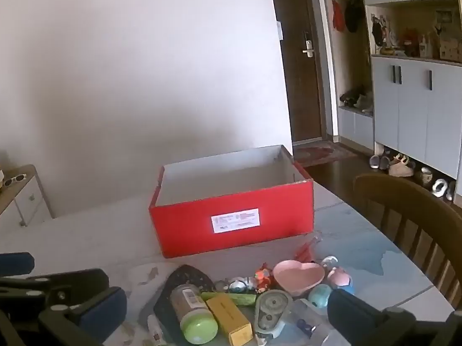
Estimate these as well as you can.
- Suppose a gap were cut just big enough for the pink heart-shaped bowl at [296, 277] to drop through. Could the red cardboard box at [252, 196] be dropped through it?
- no
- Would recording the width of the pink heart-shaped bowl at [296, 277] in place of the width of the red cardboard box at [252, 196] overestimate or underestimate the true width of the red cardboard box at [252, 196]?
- underestimate
